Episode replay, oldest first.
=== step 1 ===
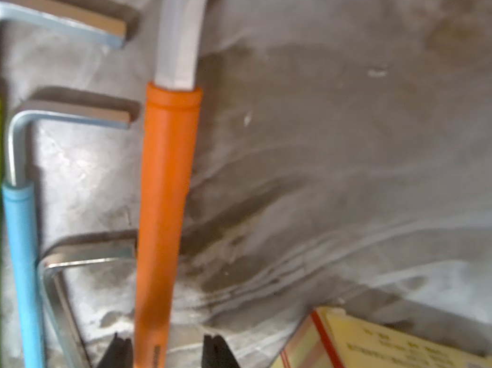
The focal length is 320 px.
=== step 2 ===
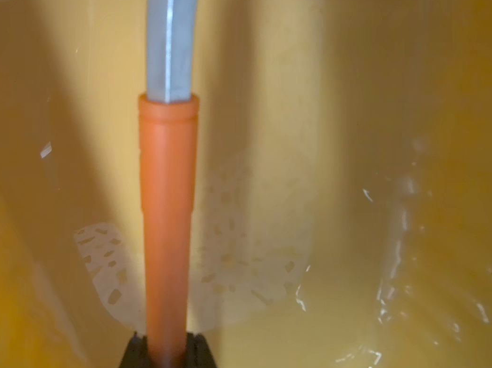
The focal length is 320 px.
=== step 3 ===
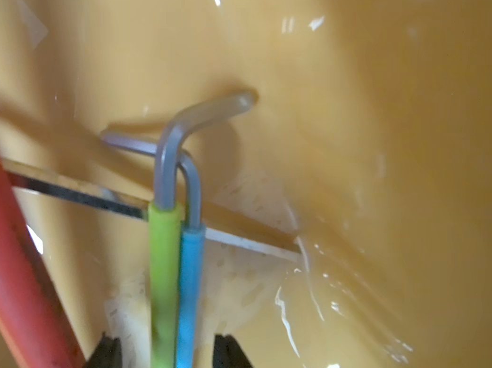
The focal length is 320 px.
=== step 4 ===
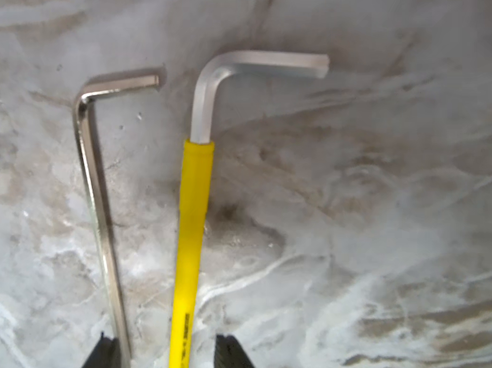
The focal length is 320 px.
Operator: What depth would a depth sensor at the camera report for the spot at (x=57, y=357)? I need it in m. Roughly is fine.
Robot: 0.13 meters.
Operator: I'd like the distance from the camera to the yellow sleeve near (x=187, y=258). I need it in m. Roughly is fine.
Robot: Roughly 0.11 meters.
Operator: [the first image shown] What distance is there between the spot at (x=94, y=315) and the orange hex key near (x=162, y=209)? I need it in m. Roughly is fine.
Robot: ~0.05 meters
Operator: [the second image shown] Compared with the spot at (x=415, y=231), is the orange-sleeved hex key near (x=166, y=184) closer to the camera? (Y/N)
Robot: Y
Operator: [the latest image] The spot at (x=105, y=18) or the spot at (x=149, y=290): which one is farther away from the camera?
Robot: The spot at (x=149, y=290) is further.
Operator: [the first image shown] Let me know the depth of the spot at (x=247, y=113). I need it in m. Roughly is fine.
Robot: Somewhere near 0.07 meters.
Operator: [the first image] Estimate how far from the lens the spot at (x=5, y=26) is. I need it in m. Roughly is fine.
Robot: 0.06 meters.
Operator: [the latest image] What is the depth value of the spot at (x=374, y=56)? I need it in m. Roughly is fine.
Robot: Estimated at 0.10 meters.
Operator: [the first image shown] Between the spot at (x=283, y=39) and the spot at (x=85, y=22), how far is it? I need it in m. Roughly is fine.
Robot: approx 0.04 meters
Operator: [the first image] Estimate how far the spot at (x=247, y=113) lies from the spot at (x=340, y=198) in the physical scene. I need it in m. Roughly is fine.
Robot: Around 0.03 meters.
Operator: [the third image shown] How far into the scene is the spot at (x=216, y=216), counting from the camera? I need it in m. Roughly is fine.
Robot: Approximately 0.10 meters.
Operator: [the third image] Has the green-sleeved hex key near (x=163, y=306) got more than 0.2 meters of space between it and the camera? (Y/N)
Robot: N
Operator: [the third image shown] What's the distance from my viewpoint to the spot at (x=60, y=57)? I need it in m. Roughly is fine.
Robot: The depth is 0.07 meters.
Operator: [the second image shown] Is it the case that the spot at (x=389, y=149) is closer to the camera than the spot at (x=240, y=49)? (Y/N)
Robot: N
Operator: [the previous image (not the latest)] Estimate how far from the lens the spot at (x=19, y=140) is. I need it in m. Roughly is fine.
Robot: Estimated at 0.07 meters.
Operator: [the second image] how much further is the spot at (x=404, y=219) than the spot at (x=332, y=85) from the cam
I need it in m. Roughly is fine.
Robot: Around 0.04 meters deeper.
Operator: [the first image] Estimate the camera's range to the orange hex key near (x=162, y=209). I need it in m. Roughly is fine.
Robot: It's 0.07 meters away.
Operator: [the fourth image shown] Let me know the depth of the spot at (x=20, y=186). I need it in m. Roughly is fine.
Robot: 0.10 meters, roughly.
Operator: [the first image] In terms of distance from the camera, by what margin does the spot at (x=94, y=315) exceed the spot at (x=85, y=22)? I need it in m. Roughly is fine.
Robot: The spot at (x=94, y=315) sits 0.04 meters further back.
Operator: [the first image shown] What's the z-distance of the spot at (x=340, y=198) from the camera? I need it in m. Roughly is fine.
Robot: It's roughly 0.09 meters from the lens.
